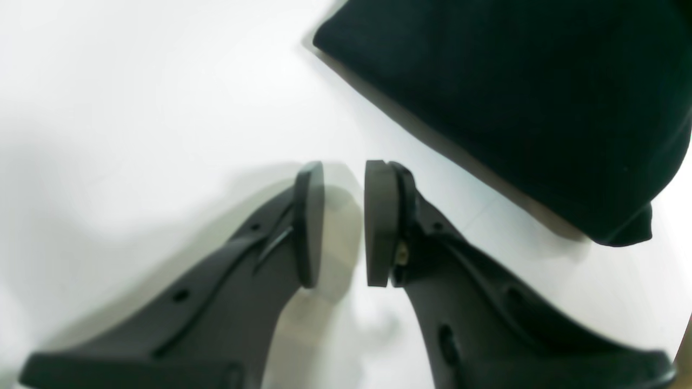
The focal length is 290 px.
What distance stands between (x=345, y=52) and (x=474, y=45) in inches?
2.84

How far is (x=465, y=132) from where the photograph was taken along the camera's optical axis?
169 millimetres

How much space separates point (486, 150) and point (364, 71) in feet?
0.276

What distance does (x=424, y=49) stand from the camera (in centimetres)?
16.0

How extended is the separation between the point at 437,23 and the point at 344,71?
57 millimetres

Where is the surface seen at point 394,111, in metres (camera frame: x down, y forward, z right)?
(-0.050, 0.170, 0.025)

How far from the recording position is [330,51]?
0.516 feet

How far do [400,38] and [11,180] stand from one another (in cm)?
19.1

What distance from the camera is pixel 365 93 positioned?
16.6cm

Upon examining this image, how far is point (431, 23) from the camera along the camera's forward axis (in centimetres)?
16.1

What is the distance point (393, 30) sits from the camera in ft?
0.522

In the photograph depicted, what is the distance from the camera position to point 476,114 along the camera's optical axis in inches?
6.53

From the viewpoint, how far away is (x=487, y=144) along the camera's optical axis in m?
0.171

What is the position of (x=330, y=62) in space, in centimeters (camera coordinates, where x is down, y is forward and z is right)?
(-7.4, 16.1, -1.2)

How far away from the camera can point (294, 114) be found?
6.07 inches

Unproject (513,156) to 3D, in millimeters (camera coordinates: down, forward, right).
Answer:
(-24, 174, 96)
